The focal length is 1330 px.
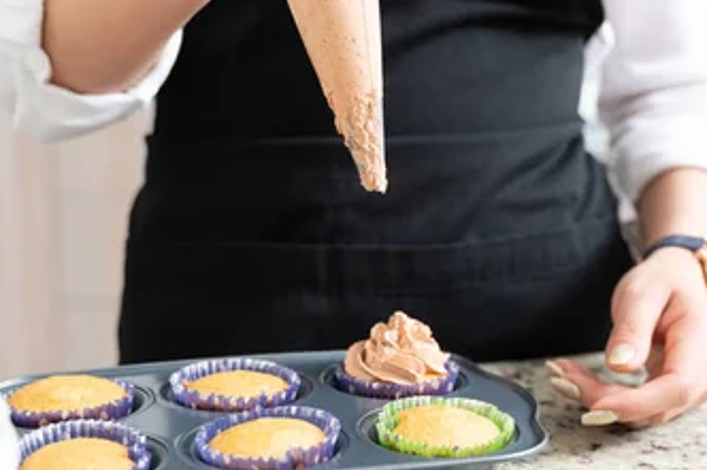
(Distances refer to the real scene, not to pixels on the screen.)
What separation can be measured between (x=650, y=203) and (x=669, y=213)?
0.21 ft

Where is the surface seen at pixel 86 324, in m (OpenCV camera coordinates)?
(-0.53, 0.18, 2.68)

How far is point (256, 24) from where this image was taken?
1.14 metres

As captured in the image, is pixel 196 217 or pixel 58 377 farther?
pixel 196 217

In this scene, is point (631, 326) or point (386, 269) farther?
point (386, 269)

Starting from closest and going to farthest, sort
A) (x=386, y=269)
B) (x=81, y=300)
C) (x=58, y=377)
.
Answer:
1. (x=58, y=377)
2. (x=386, y=269)
3. (x=81, y=300)

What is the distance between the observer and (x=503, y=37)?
46.7 inches

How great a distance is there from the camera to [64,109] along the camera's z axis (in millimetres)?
1089

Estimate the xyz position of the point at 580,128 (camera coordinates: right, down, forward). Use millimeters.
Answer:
(219, -103, 1281)

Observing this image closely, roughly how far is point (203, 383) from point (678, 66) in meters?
0.60

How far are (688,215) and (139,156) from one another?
160cm

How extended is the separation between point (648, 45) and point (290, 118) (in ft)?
1.23

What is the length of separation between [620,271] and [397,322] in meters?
0.40

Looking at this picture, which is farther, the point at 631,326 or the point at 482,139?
the point at 482,139

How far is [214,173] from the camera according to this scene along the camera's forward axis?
1.18 m

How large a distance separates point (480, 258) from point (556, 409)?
0.73 feet

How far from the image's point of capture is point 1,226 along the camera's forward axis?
258cm

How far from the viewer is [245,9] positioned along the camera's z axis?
3.75ft

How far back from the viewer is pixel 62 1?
102 centimetres

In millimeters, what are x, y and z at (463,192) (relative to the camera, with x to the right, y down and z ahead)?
(96, -37, 1170)

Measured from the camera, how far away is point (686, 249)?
3.53 ft

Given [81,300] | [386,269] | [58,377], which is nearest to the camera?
[58,377]

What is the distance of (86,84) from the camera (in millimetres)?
1074
